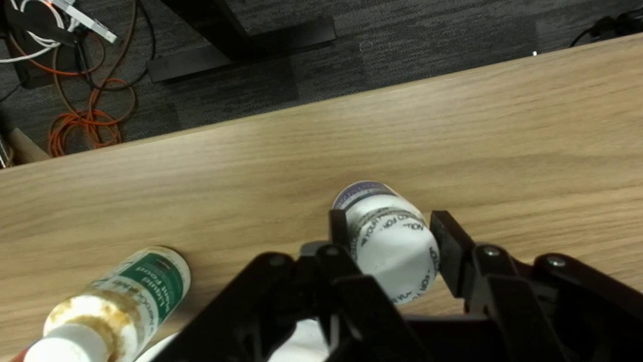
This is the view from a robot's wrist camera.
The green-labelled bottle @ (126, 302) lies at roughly 0.17 metres from the camera.
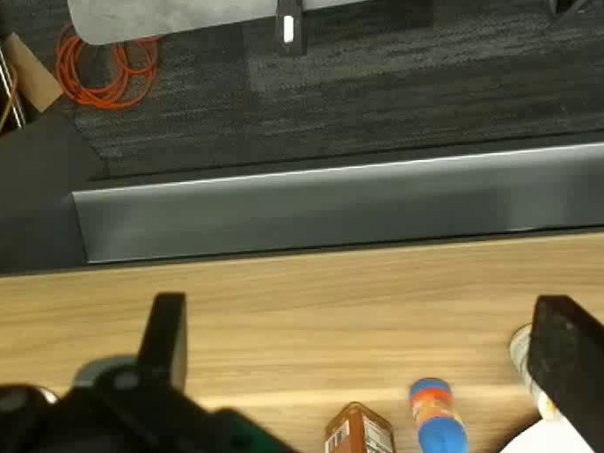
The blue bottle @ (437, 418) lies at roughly 0.47 metres from the camera.
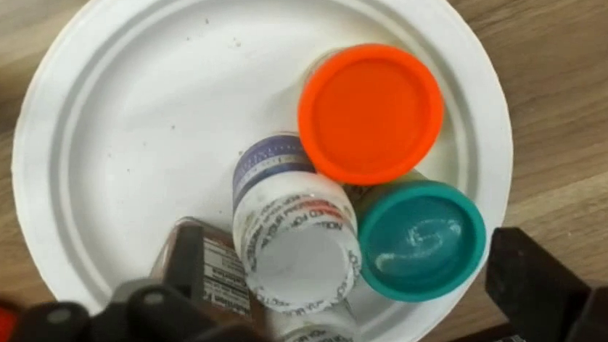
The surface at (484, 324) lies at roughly 0.30 metres from the camera.
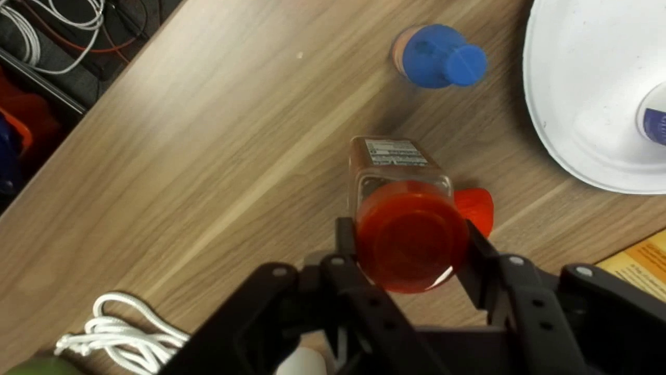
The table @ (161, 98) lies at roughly 0.27 metres from the camera.
